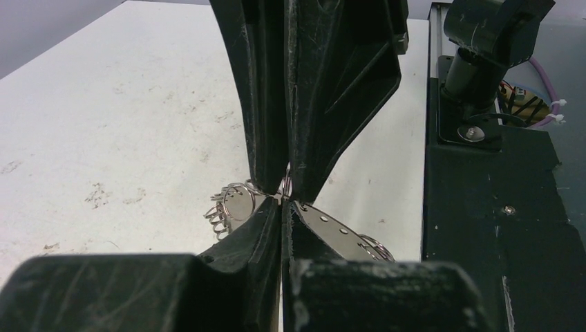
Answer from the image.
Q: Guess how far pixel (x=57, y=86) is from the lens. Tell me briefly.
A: Pixel (x=57, y=86) sits 19 inches from the camera.
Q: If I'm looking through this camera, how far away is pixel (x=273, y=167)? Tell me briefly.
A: From where the picture was taken, pixel (x=273, y=167) is about 5 inches away.
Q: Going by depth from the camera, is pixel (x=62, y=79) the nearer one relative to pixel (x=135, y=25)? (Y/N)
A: Y
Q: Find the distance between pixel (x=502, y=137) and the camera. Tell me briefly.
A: Relative to the camera, pixel (x=502, y=137) sits at a depth of 14 inches.
